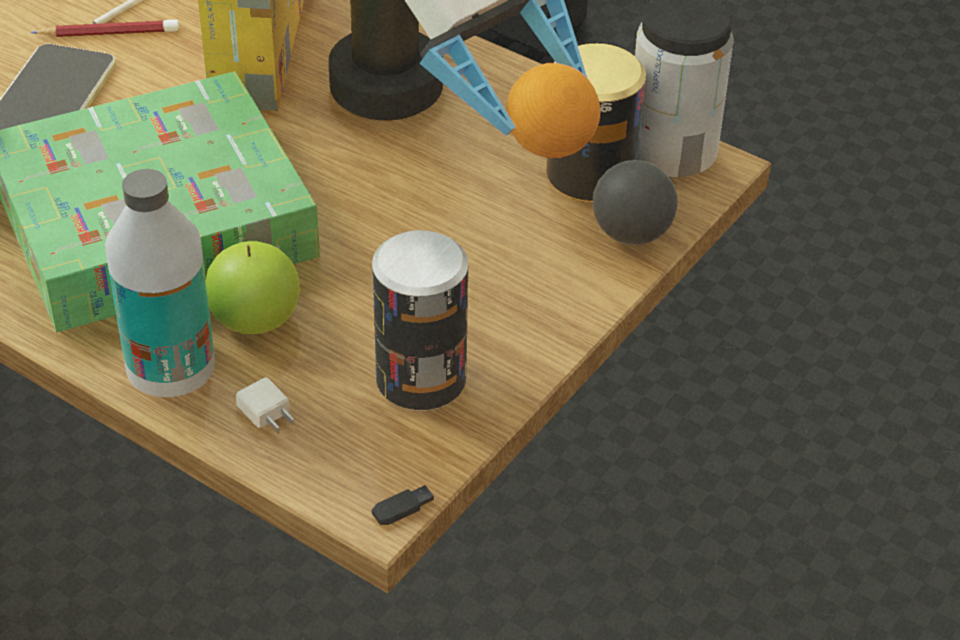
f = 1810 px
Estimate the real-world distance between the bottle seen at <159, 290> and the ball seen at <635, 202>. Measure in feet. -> 1.2
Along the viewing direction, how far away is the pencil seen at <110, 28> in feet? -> 5.3
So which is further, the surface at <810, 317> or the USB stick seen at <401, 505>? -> surface at <810, 317>
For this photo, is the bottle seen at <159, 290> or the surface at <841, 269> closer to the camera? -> bottle seen at <159, 290>
